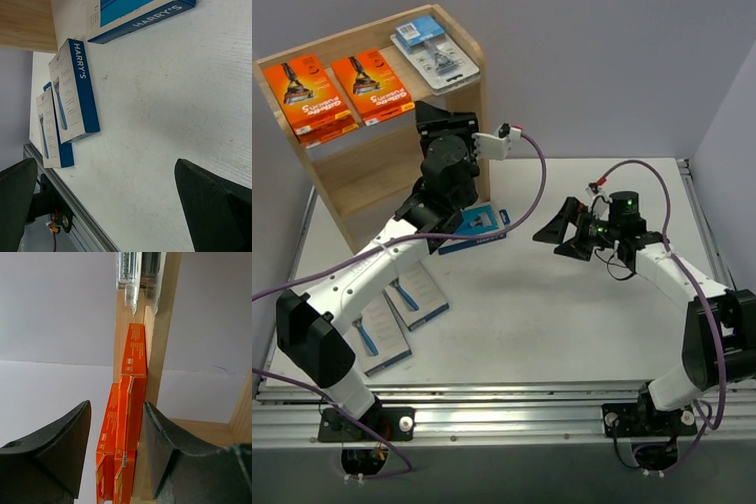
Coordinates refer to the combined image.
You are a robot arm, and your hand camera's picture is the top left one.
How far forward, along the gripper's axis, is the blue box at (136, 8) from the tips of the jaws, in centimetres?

22.5 centimetres.

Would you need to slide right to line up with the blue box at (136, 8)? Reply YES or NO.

YES.

